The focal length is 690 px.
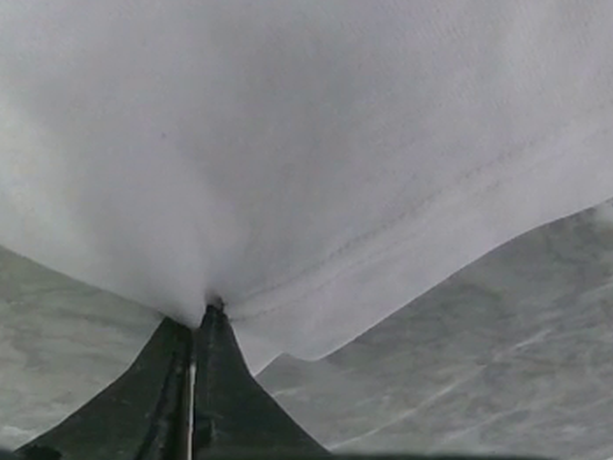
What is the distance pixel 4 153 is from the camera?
0.350ft

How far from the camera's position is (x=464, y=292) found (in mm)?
163

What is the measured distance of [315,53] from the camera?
4.22 inches

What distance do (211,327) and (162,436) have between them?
0.160 feet

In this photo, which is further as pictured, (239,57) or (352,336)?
(352,336)

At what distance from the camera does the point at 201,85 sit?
107mm

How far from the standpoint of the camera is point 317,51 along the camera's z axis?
0.351 ft

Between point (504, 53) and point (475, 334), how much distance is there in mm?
86

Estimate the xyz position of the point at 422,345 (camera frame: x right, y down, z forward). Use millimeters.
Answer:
(29, 29, 179)

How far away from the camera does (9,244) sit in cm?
11.8

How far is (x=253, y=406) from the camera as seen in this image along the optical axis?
0.302 feet

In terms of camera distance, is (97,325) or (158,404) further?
(97,325)

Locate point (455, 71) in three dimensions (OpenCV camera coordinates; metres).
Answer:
(0.024, -0.026, 0.116)

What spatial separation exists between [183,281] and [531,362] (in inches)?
4.30

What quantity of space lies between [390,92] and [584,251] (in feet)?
0.234

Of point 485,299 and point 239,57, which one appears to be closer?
point 239,57

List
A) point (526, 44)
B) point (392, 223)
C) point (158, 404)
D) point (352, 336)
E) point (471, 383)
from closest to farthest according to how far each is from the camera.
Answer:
point (158, 404) < point (526, 44) < point (392, 223) < point (352, 336) < point (471, 383)

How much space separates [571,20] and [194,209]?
70 mm

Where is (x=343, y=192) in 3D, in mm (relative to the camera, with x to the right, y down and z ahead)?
(7, -7, 131)

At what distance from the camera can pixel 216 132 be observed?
0.115 meters

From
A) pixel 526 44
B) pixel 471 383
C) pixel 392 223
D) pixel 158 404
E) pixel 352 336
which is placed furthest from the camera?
pixel 471 383

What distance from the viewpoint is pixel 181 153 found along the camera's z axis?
117mm

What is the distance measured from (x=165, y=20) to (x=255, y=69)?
1.6 centimetres
